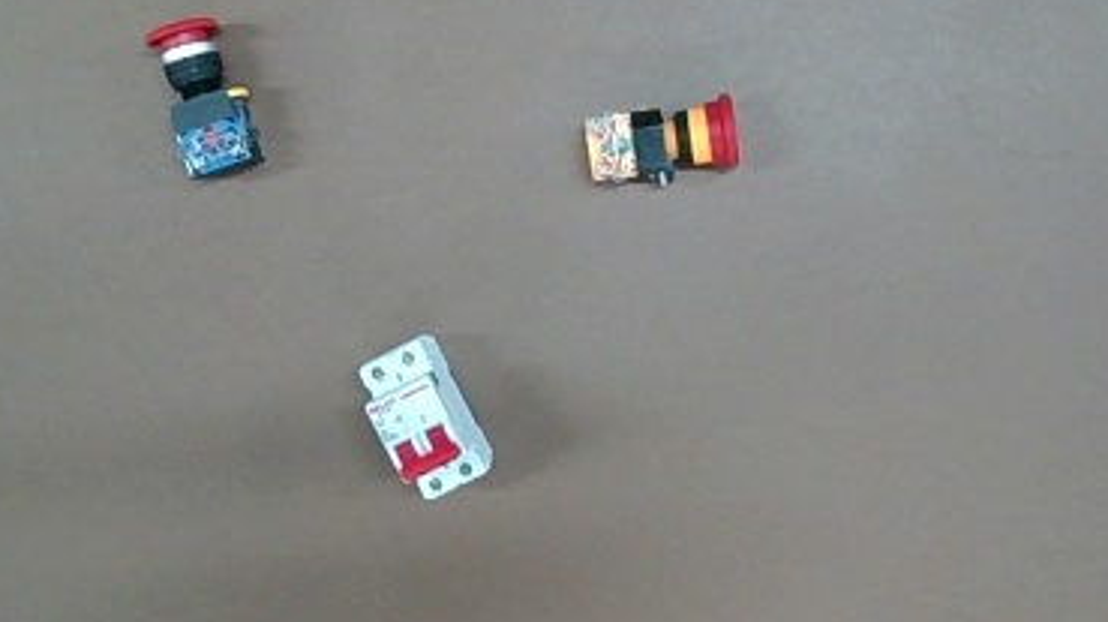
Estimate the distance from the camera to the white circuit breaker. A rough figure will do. 570 mm
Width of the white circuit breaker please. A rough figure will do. 46 mm
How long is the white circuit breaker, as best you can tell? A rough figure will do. 76 mm
